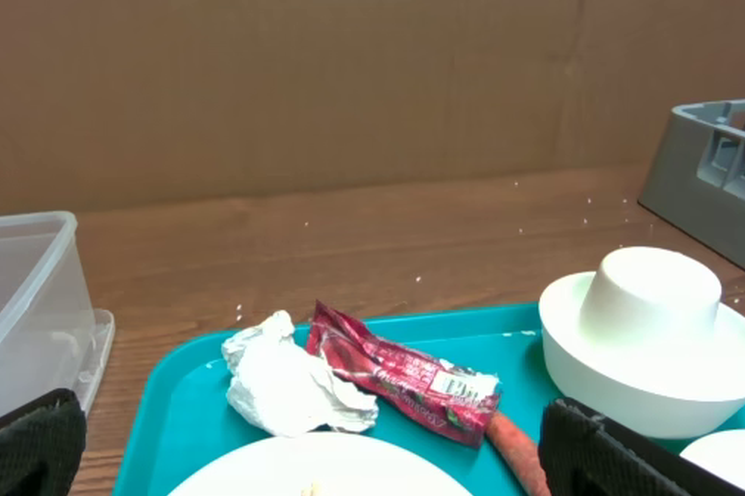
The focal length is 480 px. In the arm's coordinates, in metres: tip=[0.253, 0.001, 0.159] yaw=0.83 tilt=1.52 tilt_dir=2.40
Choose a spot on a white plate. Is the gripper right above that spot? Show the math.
White plate: pixel (369, 474)
Going straight down, the gripper lands: below the image
Offset right in the image ~ 0.021 m
Offset up in the image ~ 0.091 m
Image right, in the arm's axes = (cos(yaw), sin(yaw)) = (cos(0.83), sin(0.83)) = (0.675, 0.738)
Image up, in the arm's axes = (-sin(yaw), cos(yaw)) = (-0.738, 0.675)
Move = offset right * image right + offset up * image up = 0.021 * (0.675, 0.738) + 0.091 * (-0.738, 0.675) = (-0.053, 0.077) m
Target = tip + move = (0.253, 0.001) + (-0.053, 0.077) = (0.200, 0.078) m
Distance to move = sqrt((-0.053)**2 + 0.077**2) = 0.093 m
Lined up (within 0.02 m)? 0.093 >= 0.02, so no
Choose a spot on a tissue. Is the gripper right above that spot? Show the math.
Tissue: pixel (288, 394)
Going straight down, the gripper lands: below the image
Offset right in the image ~ -0.022 m
Offset up in the image ~ 0.135 m
Image right, in the arm's axes = (cos(yaw), sin(yaw)) = (cos(0.83), sin(0.83)) = (0.675, 0.738)
Image up, in the arm's axes = (-sin(yaw), cos(yaw)) = (-0.738, 0.675)
Move = offset right * image right + offset up * image up = -0.022 * (0.675, 0.738) + 0.135 * (-0.738, 0.675) = (-0.114, 0.075) m
Target = tip + move = (0.253, 0.001) + (-0.114, 0.075) = (0.139, 0.076) m
Distance to move = sqrt((-0.114)**2 + 0.075**2) = 0.136 m
Lined up (within 0.02 m)? 0.136 >= 0.02, so no
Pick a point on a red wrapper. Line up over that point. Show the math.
Red wrapper: pixel (441, 393)
Going straight down, the gripper lands: below the image
Offset right in the image ~ 0.072 m
Offset up in the image ~ 0.148 m
Image right, in the arm's axes = (cos(yaw), sin(yaw)) = (cos(0.83), sin(0.83)) = (0.675, 0.738)
Image up, in the arm's axes = (-sin(yaw), cos(yaw)) = (-0.738, 0.675)
Move = offset right * image right + offset up * image up = 0.072 * (0.675, 0.738) + 0.148 * (-0.738, 0.675) = (-0.061, 0.153) m
Target = tip + move = (0.253, 0.001) + (-0.061, 0.153) = (0.192, 0.154) m
Distance to move = sqrt((-0.061)**2 + 0.153**2) = 0.165 m
Lined up to begin with (within 0.02 m)? 0.165 >= 0.02, so no
